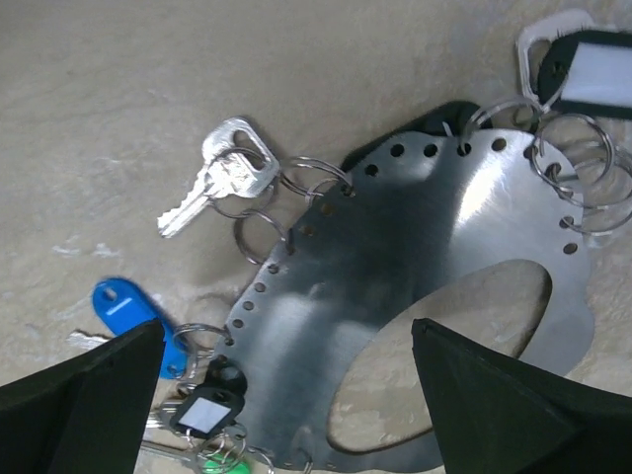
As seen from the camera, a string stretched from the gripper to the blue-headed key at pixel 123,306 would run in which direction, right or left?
left
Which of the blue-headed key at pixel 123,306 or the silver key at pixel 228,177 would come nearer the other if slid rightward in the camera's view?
the blue-headed key
